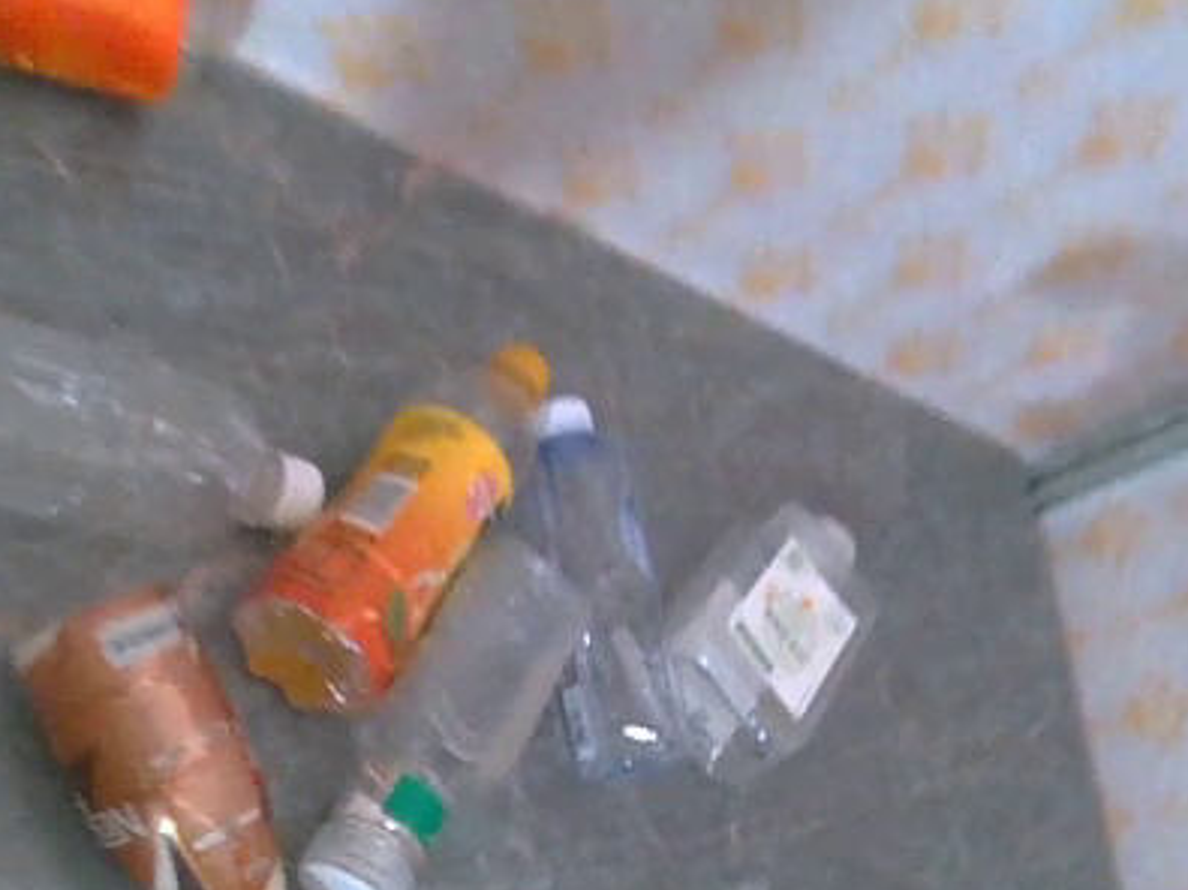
Q: Which way must the orange-labelled bottle at pixel 329,623 move to be centred horizontally in the photo, right or left?
A: right
Q: Given a 10 cm finger opening, is the orange-labelled bottle at pixel 329,623 narrow enough? (Y/N)
A: Y
